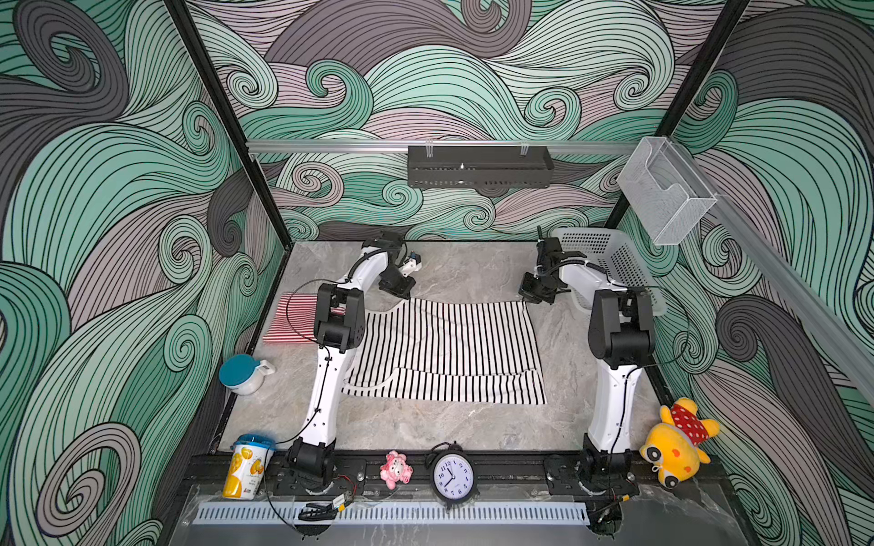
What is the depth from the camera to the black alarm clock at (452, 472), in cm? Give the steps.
Edges: (431, 482), (474, 462)
True size ≈ 10.2 cm
Apparent size = √((474 - 431)² + (482 - 462)²) = 47 px
Focal length ≈ 330 px
Depth = focal length · true size / apparent size = 330 · 10.2 / 47 = 71.6 cm
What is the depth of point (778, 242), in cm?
64.6
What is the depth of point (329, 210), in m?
1.154
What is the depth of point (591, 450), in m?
0.669
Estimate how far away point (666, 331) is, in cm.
95.1
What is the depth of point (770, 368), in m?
0.662
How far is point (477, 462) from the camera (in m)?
0.777
